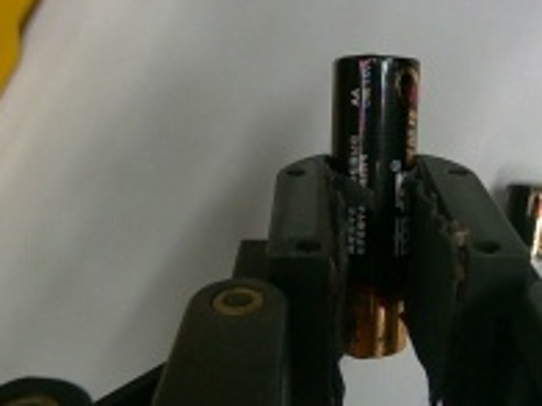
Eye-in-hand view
> I'd like the distance from the camera to the black AA battery near column 374, row 169. Use cm. Answer in a sentence.
The camera is 8.9 cm from the black AA battery near column 374, row 169.
> In terms of distance to the camera, which is greater: the spot at pixel column 374, row 81 or the spot at pixel column 125, row 310? Answer in a sentence.
I think the spot at pixel column 125, row 310.
> how much further back is the spot at pixel column 230, row 167 compared to the spot at pixel column 485, row 216
Use cm. Tell me briefly.
By about 8.7 cm.
> is the spot at pixel column 111, row 269 nearer to camera compared to the spot at pixel column 443, row 236
Reply YES or NO.
NO
> depth from camera for the spot at pixel column 225, row 249
Use cm. Answer in a sentence.
It's roughly 16.9 cm from the lens.
> Estimate the distance that separates the spot at pixel column 230, row 167 and the black AA battery near column 374, row 169. Use cm. Tell me briefly.
roughly 8.5 cm
